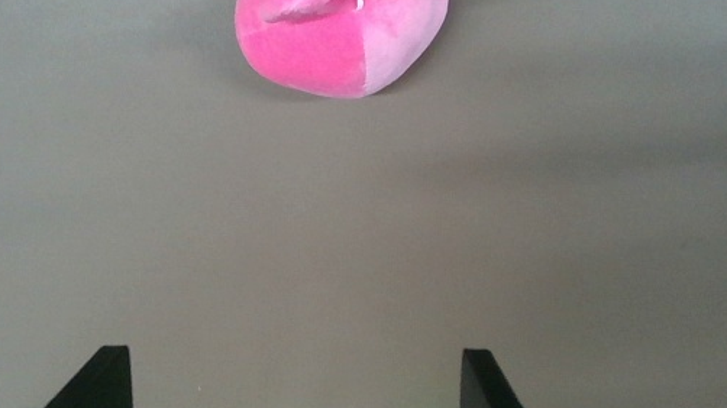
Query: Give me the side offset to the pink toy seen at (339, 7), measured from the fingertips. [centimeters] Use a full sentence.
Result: Centering the tool tip on the pink toy seen at (339, 7) calls for a sideways translation of 1.5 cm right.
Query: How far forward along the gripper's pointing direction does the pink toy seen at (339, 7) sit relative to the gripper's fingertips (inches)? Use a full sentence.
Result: Along the tool axis, the pink toy seen at (339, 7) sits beyond the tool tip by 10.9 in.
